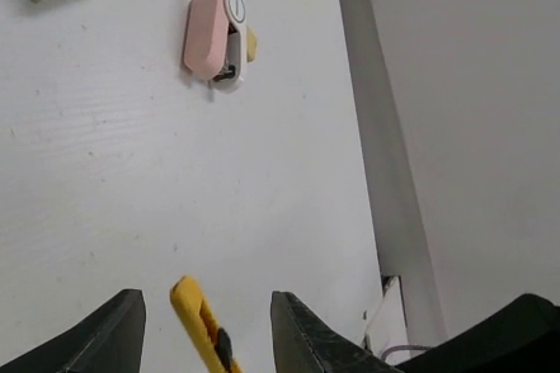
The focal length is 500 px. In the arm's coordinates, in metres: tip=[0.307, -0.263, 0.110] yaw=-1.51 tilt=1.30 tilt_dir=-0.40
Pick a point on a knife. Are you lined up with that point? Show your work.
Knife: at (216, 359)
Spot straight below the gripper: (192, 300)
Offset right in the picture ≈ 0.017 m
Offset up in the picture ≈ -0.019 m
Picture right, in the arm's axes = (cos(yaw), sin(yaw)) = (cos(-1.51), sin(-1.51)) = (0.061, -0.998)
Picture up, in the arm's axes = (-sin(yaw), cos(yaw)) = (0.998, 0.061)
Move = offset right × picture right + offset up × picture up = 0.017 × (0.061, -0.998) + (-0.019) × (0.998, 0.061) = (-0.018, -0.018) m
Goal = tip + move = (0.307, -0.263) + (-0.018, -0.018) = (0.289, -0.281) m
Distance to move = √((-0.018)² + (-0.018)²) = 0.025 m
Lined up (within 0.02 m)? 0.025 ≥ 0.02, so no
